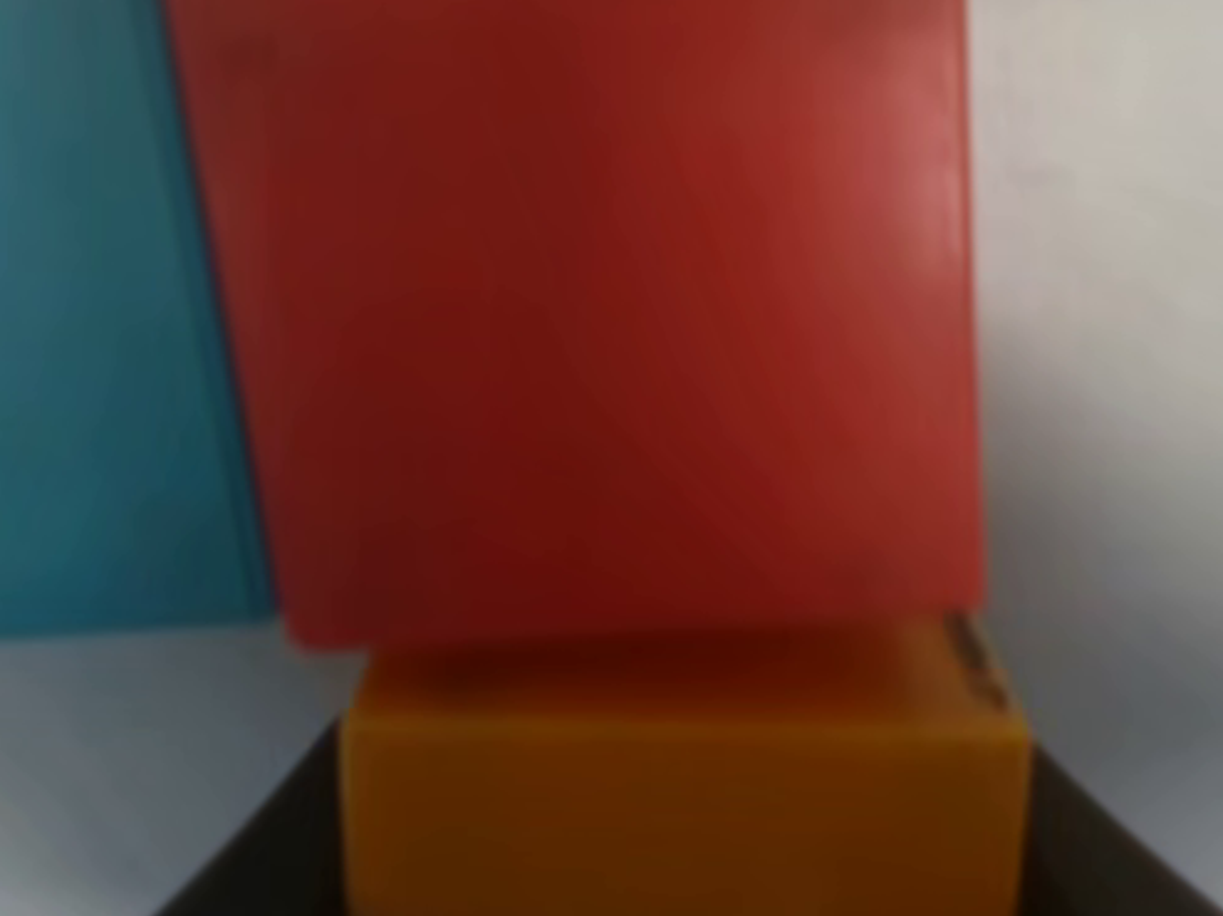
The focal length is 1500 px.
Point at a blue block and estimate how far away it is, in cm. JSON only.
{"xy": [40, 459], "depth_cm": 9.1}
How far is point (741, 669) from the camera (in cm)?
9.5
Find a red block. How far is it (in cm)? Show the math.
Pixel: (585, 174)
Opposite edges: (226, 303), (967, 225)
Span in the image = √((967 - 226)² + (303 - 225)²) = 745 px
True span ≈ 4.1 cm
Depth = focal length × true span / span in the image = 1500 × 4.1 / 745 = 8.3 cm
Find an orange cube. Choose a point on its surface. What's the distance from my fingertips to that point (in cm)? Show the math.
Where the fingertips would meet: pixel (681, 766), depth ≈ 12.4 cm
Orange cube: pixel (701, 810), depth ≈ 9.1 cm
Ahead = object depth - fingertip depth = 9.1 - 12.4 = -3.3 cm
Right of the fingertips ≈ 0.0 cm
Down from the fingertips ≈ -0.5 cm
Distance = √(ahead² + right² + down²) = √((-3.3)² + 0.0² + (-0.5)²) = 3.3 cm
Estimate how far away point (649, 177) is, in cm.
8.1
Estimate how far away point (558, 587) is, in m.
0.089
